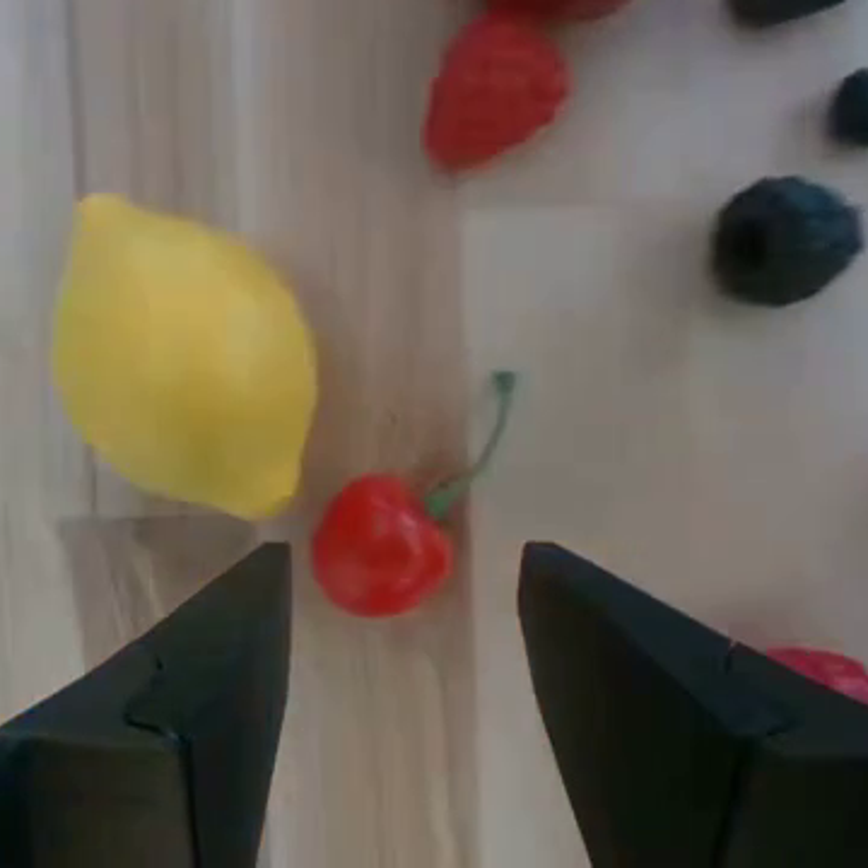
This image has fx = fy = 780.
> With x counting up from the image's left edge, would assigning the yellow lemon's x to the strawberry near (493,85) by mistake give an x that is too large or too small?
too small
> With the photo rotated by one half turn, is the strawberry near (493,85) to the right or left of the yellow lemon?
left
> If you index the photo as a matrix with rows counted from the top, does the yellow lemon sit in an earlier row than the strawberry near (493,85)?
no
